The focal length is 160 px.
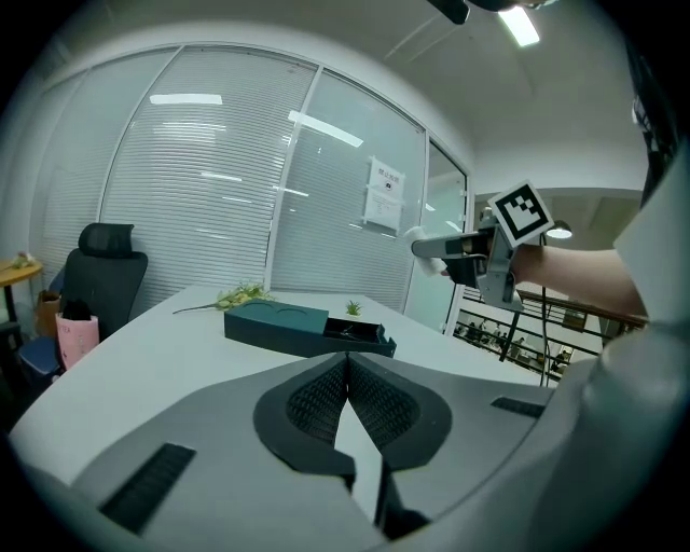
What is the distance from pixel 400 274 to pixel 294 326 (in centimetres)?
112.7

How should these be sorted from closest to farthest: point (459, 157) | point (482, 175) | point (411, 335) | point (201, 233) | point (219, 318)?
point (219, 318)
point (411, 335)
point (201, 233)
point (459, 157)
point (482, 175)

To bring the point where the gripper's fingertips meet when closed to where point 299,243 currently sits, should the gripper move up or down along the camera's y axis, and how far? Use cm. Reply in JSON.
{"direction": "up", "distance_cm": 24.0}

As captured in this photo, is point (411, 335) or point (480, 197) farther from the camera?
point (480, 197)

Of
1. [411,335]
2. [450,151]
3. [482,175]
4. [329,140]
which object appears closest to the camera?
[411,335]

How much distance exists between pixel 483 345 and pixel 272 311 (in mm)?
3295

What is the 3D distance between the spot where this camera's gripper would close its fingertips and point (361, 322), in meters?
0.396

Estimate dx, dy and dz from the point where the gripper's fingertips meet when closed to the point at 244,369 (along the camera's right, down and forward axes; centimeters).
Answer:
(-20.4, 13.0, 15.2)

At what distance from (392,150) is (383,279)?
3.471 ft

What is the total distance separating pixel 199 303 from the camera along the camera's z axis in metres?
0.488

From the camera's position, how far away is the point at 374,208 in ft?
3.586

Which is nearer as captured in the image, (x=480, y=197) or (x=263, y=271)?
(x=263, y=271)

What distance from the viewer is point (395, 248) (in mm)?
1241

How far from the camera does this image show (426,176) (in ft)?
4.191

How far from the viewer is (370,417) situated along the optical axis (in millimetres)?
71

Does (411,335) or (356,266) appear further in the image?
(356,266)

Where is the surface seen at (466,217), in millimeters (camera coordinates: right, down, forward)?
(1583, -761, 1776)

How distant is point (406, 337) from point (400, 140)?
1519 millimetres

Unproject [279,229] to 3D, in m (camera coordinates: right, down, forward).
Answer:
(-0.359, -0.256, 0.848)

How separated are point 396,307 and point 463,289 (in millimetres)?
1235

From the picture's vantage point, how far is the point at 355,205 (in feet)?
3.381

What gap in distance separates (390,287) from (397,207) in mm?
634

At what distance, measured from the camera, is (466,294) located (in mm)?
2692

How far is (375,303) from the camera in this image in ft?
3.109

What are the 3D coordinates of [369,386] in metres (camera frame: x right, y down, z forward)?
(0.013, 0.059, 0.076)

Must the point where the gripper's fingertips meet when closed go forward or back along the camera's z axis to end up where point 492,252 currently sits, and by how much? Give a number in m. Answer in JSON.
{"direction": "forward", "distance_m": 0.050}

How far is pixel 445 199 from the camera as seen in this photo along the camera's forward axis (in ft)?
5.263
